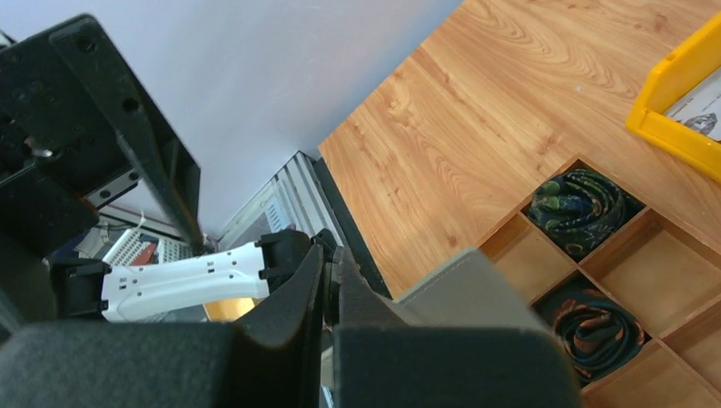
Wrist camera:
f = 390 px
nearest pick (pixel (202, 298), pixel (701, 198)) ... pixel (701, 198)
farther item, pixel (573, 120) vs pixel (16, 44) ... pixel (573, 120)
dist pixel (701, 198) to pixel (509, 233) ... 17.6 centimeters
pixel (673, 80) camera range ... 38.4 centimeters
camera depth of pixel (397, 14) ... 67.3 centimeters
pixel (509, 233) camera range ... 45.5 centimeters
